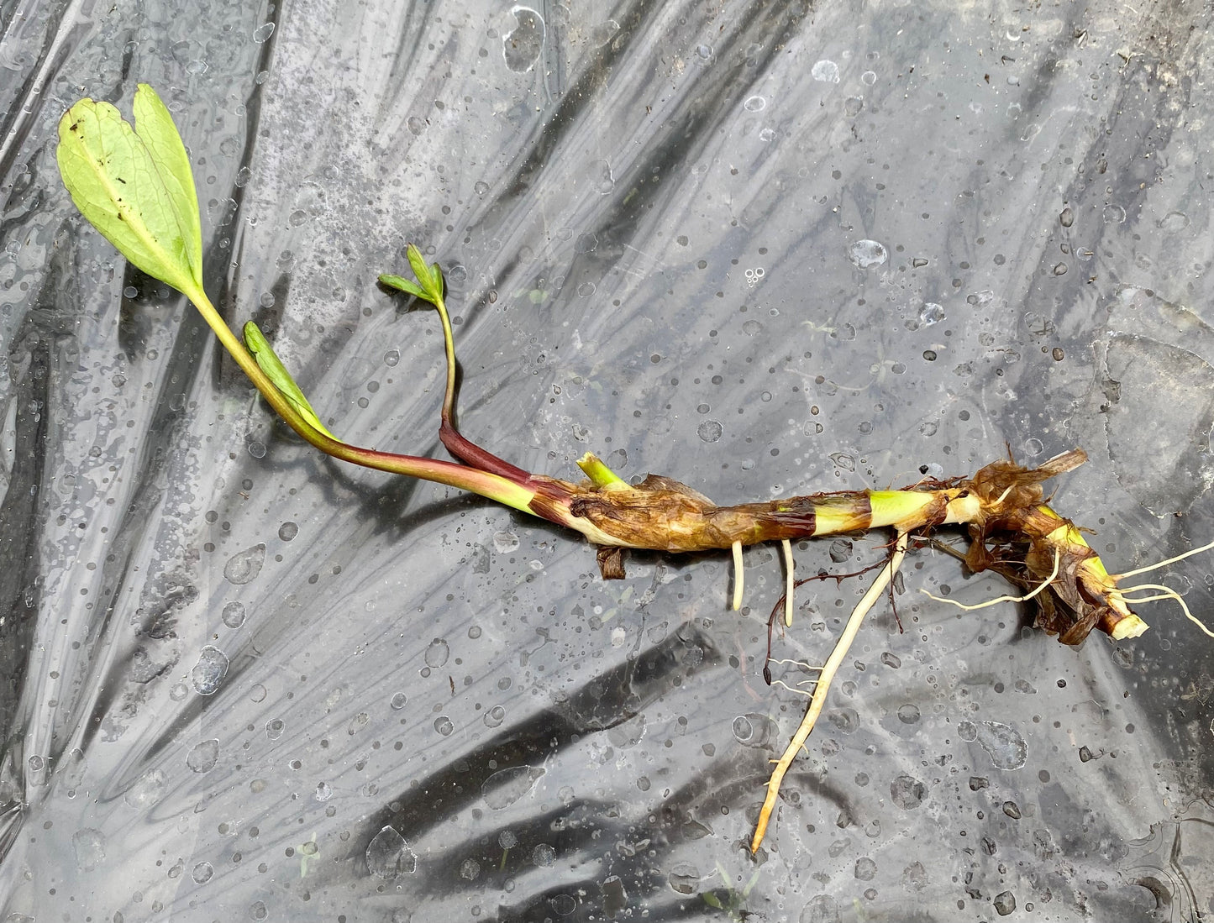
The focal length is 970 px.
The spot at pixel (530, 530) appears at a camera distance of 220 millimeters.
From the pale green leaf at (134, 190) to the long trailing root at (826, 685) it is 180 millimeters.
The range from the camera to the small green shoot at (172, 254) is 207 millimeters.
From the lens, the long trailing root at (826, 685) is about 206 millimeters away.
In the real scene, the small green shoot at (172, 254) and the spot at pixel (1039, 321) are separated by 194 millimeters, point to point.
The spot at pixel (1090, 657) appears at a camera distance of 215 millimeters.
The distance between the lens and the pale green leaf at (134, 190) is 203 millimeters.
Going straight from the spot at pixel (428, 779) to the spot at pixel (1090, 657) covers 149 millimeters.
